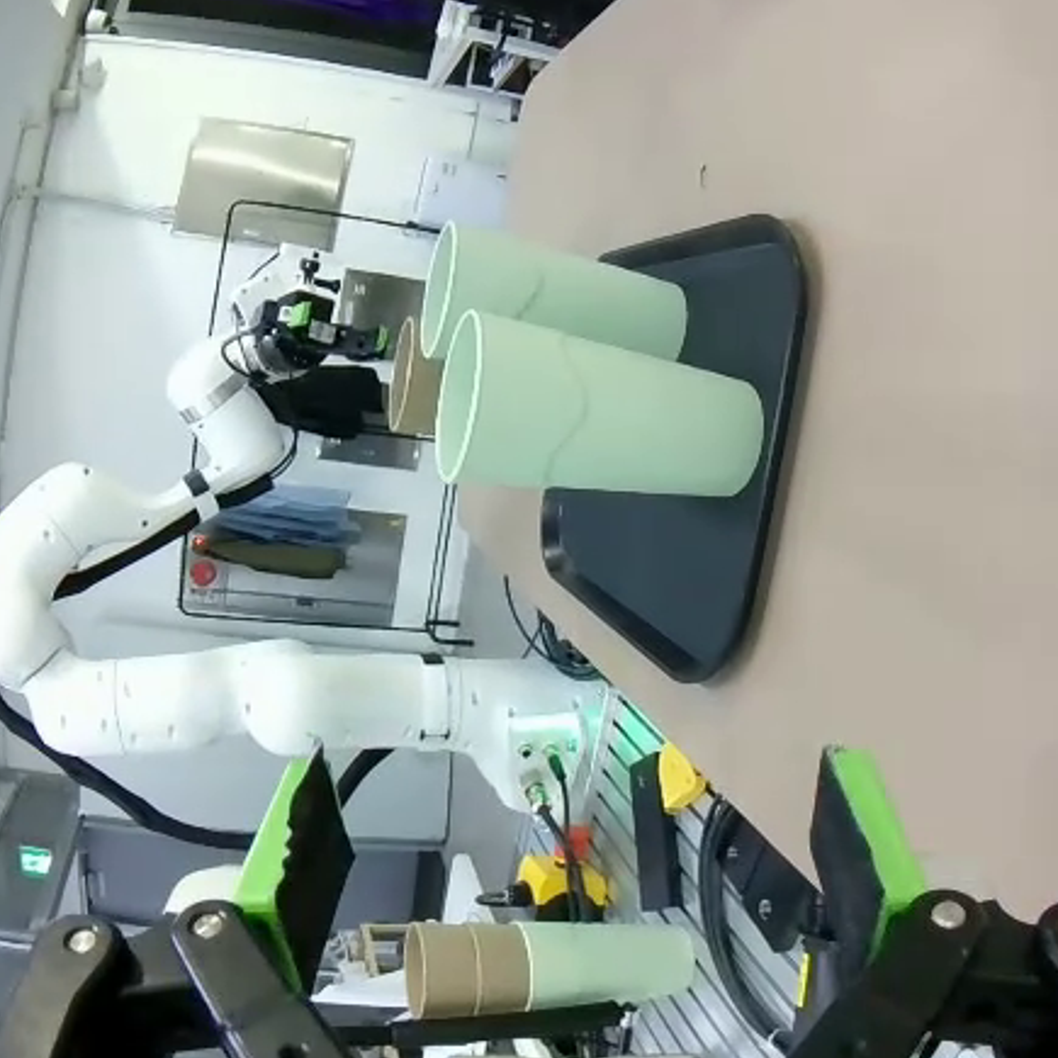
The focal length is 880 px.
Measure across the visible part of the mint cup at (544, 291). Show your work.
Actual size ≈ 16.6 cm
Opposite edges: (426, 291), (682, 291)
Size in the image = 682 - 426 = 256 px
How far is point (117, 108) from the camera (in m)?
3.723
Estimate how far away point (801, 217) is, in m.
0.437
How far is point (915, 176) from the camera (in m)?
0.351
